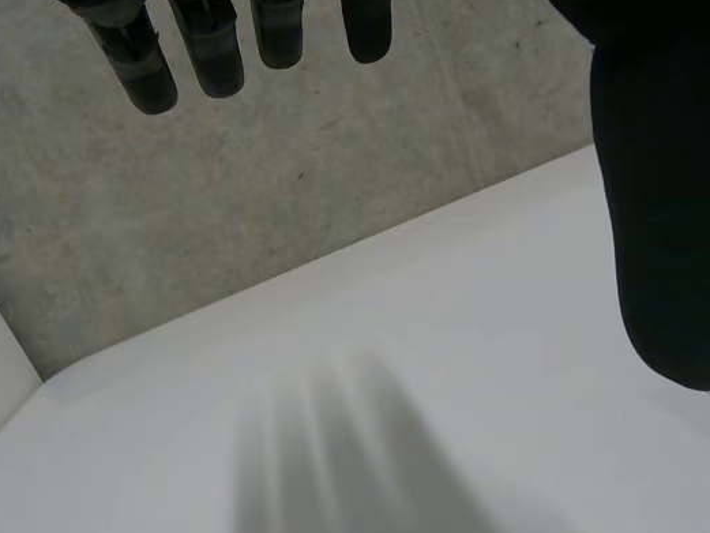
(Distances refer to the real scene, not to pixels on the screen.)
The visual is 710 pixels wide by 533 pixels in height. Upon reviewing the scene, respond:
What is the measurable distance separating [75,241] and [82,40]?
0.213m

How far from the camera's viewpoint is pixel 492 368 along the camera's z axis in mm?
316

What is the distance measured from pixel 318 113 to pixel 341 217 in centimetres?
12.4

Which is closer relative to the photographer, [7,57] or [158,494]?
[158,494]

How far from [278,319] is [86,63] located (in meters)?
0.340

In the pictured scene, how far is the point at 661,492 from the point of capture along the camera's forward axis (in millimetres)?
198

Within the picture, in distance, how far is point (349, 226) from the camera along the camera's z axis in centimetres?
65.5

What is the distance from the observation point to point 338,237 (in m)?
0.655

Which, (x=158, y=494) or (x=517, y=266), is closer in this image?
(x=158, y=494)

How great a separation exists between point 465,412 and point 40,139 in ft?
1.739

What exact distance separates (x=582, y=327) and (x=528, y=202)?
276 mm

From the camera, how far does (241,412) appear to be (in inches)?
14.61

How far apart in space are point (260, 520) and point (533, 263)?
277 mm

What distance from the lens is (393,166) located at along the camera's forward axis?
649mm

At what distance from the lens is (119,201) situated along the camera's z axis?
0.604 m

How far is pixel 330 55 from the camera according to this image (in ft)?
1.998

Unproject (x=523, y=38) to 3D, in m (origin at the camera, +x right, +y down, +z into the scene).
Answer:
(0.208, -0.281, 0.643)

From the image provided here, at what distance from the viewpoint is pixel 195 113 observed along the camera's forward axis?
23.56 inches

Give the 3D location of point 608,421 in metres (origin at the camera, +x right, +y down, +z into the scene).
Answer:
(0.117, 0.072, 0.241)

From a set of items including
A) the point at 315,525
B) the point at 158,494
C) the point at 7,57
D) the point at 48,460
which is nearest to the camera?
the point at 315,525

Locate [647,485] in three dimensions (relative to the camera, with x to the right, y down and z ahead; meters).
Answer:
(0.115, 0.086, 0.203)

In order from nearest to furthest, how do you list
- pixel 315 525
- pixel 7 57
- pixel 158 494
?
1. pixel 315 525
2. pixel 158 494
3. pixel 7 57
